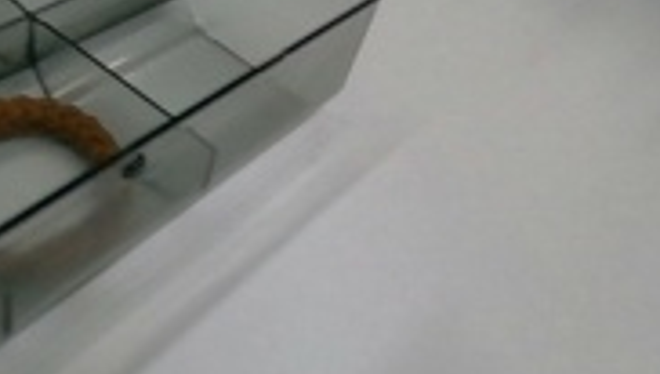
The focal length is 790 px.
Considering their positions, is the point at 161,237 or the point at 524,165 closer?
the point at 161,237

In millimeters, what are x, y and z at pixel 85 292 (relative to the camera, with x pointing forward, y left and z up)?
(176, 56, -24)

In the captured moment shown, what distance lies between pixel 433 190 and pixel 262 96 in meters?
0.069

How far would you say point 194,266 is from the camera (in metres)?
0.190

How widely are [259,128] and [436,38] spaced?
0.111 meters

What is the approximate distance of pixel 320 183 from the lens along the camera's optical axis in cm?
22.2

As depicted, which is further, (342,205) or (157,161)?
(342,205)

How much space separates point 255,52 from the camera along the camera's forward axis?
24.3cm

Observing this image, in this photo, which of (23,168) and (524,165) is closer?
(23,168)

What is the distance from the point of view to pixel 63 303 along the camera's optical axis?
6.80 inches

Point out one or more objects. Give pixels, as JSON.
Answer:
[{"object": "braided bracelet", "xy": [9, 157]}]

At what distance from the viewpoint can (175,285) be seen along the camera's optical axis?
7.26 inches

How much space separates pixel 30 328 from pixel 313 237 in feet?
0.246

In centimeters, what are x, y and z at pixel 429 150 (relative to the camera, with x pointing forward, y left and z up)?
(24.5, -3.0, 1.1)

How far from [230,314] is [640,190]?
14.9 centimetres

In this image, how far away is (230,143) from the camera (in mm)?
190

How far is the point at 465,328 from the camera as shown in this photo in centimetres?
20.1

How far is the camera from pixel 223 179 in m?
0.208
